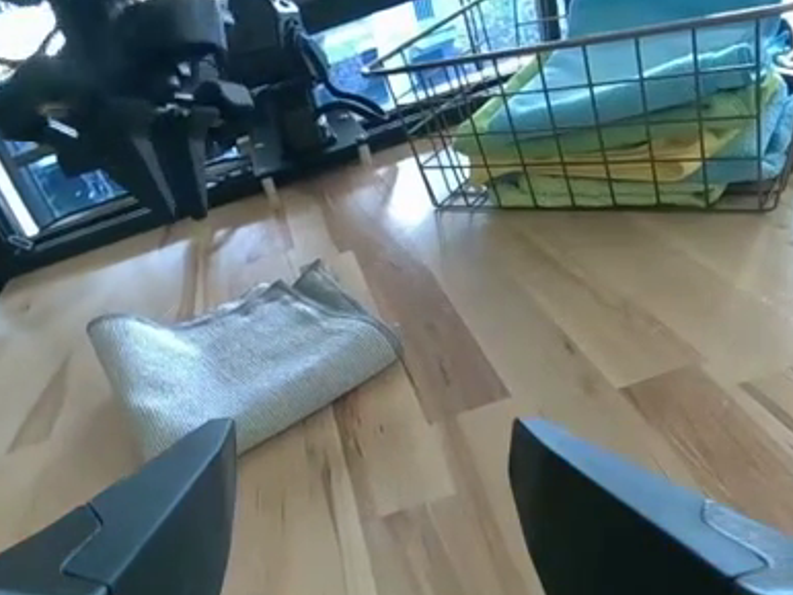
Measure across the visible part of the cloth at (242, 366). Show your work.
Physical span: about 15.8 cm
Endpoints: (119, 398), (390, 329)
Span in the image = sqrt((390 - 119)^2 + (398 - 329)^2) = 280 px
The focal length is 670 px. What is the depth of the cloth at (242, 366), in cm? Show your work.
Depth = focal length * physical span / span in the image = 670 * 15.8 / 280 = 37.8 cm
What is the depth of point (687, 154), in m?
0.414
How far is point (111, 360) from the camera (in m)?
0.395
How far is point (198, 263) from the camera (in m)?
0.609
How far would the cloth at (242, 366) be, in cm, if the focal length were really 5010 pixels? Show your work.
Depth = focal length * physical span / span in the image = 5010 * 15.8 / 280 = 282.7 cm
